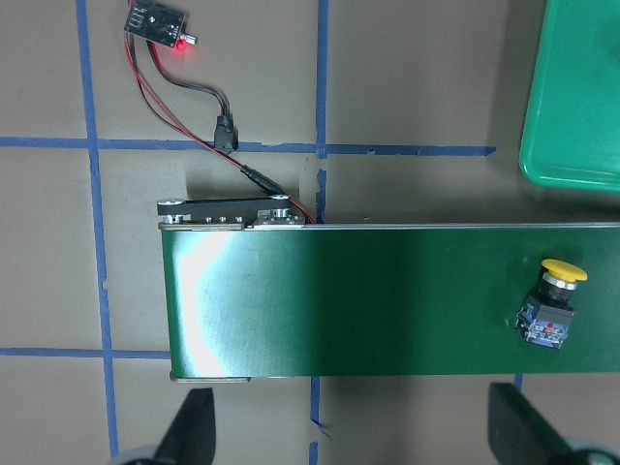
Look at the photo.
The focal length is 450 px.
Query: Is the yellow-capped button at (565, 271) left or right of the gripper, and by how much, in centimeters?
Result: Right by 21.8 cm
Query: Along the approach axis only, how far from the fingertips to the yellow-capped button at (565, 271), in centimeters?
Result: About 25.5 cm
